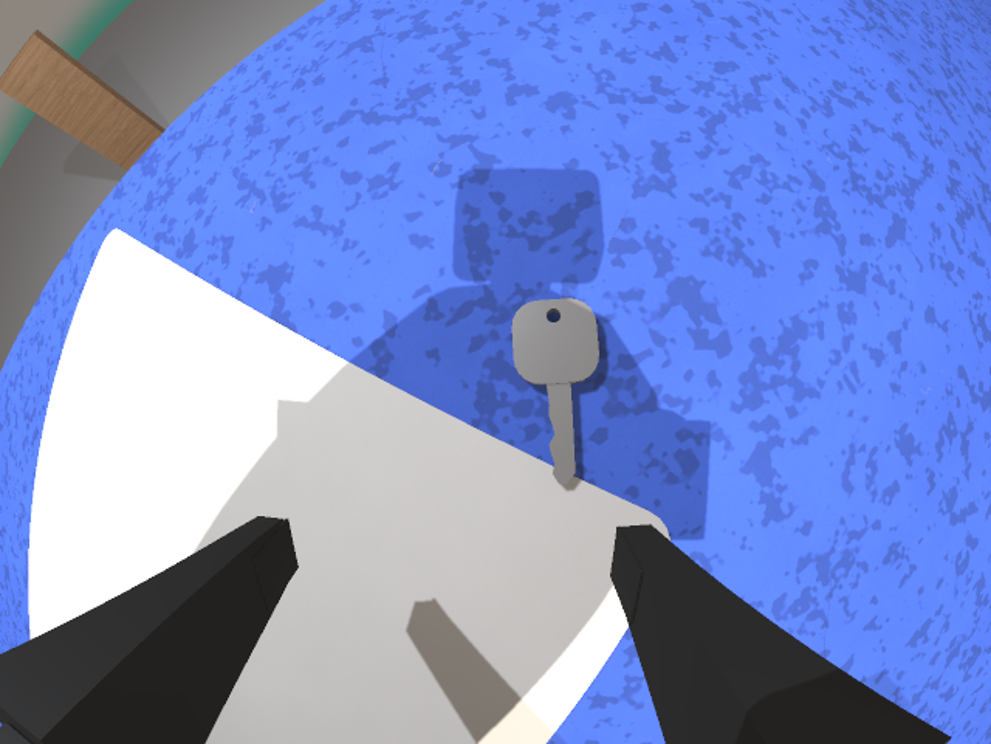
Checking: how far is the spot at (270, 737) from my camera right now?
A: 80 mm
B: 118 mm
B
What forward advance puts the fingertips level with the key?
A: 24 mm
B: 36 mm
B
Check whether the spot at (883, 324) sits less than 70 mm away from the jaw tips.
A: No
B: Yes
A
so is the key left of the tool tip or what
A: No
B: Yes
A
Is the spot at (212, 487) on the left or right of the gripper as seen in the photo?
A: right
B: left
B
